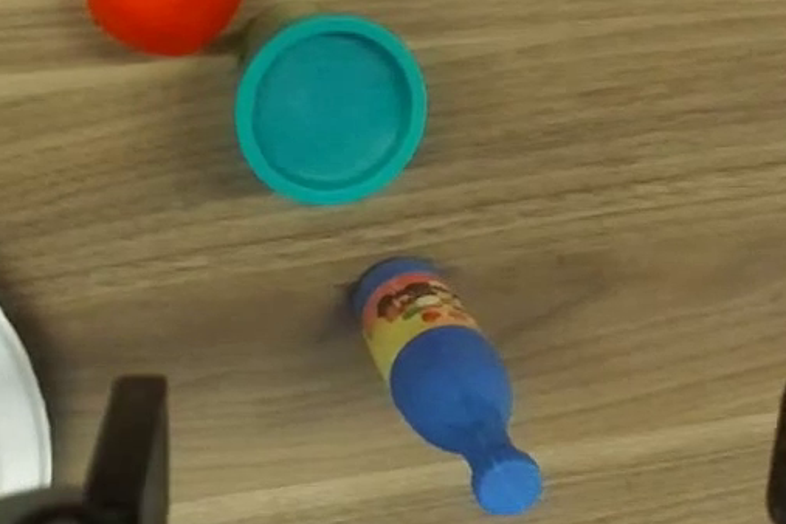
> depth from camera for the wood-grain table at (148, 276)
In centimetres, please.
36.6 centimetres
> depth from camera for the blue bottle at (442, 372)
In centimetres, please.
31.3 centimetres
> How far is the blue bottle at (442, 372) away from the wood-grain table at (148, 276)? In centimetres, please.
10.4 centimetres
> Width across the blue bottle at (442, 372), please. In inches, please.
1.3 inches
